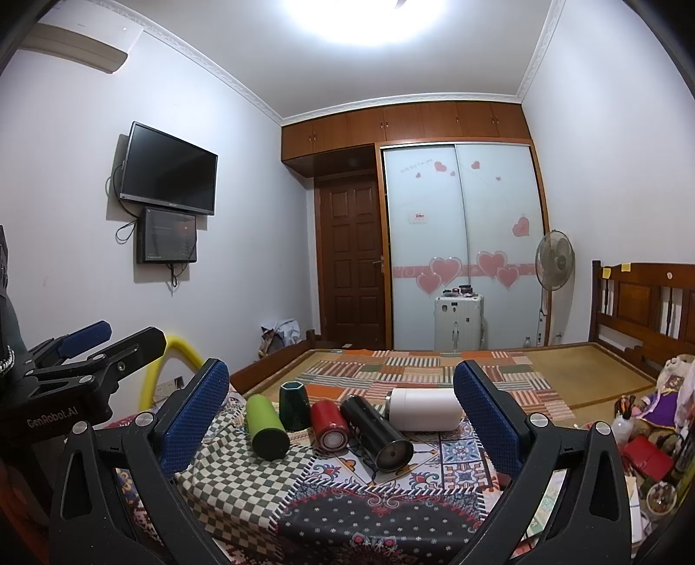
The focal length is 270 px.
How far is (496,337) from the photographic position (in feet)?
6.735

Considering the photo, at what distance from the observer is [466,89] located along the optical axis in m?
1.816

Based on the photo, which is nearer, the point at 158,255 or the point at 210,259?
the point at 158,255

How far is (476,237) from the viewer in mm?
2071

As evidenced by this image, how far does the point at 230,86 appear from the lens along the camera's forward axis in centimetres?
163.4

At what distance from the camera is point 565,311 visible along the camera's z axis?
1583mm

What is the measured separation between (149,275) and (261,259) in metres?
1.152

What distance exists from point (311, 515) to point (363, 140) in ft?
8.716

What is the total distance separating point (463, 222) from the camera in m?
2.105

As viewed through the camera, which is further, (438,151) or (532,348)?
(438,151)

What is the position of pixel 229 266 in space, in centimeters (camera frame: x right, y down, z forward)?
(-80.7, -15.8, 183.8)

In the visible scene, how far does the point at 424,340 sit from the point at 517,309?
90.4 centimetres

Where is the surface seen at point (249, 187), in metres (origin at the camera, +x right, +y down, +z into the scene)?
(-0.761, -0.841, 2.064)

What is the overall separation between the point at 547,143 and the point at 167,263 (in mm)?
2885

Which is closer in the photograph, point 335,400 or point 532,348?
point 335,400

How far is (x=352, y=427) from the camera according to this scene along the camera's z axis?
41.9 centimetres

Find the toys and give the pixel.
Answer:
(665, 391)

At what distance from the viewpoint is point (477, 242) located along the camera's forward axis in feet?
6.803

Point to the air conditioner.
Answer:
[74, 48]
